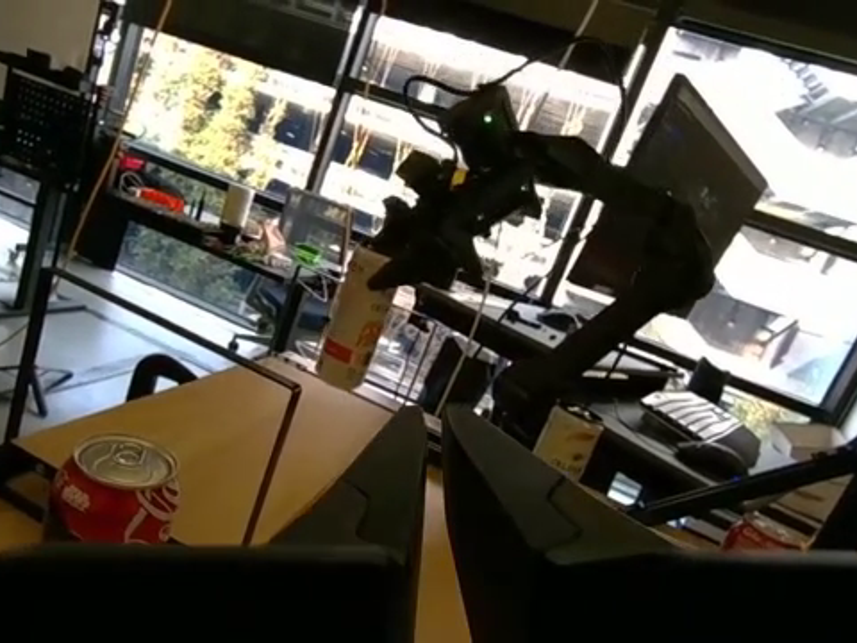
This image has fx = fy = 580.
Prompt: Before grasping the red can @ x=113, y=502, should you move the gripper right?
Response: No.

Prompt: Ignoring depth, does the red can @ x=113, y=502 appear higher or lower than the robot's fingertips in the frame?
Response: The red can @ x=113, y=502 is lower in the frame.

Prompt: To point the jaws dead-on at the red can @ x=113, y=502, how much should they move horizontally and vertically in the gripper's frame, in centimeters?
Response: The gripper should go 14.2 cm to the left and 12.5 cm down.

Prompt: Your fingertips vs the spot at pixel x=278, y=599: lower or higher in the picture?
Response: In the picture, the fingertips appear higher than the spot at pixel x=278, y=599.

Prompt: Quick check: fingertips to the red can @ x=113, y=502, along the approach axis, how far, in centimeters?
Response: That'd be 14.4 cm.

